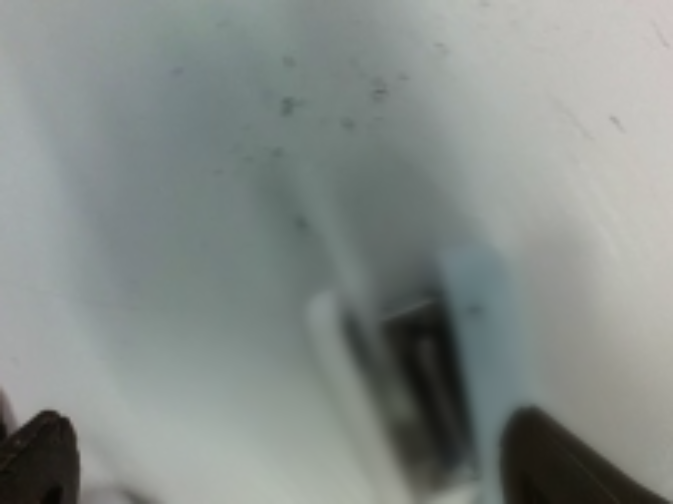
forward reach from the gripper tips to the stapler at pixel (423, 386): 2 cm
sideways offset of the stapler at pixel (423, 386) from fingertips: Right 3 cm
